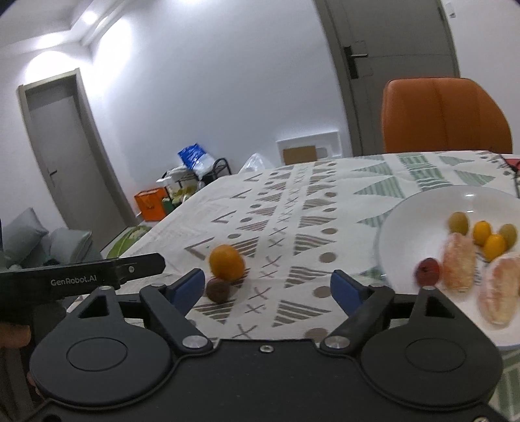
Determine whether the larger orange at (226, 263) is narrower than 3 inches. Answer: yes
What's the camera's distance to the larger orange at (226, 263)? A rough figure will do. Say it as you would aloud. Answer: ten inches
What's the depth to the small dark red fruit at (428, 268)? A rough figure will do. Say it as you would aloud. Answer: six inches
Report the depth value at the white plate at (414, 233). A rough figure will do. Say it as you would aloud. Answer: eight inches
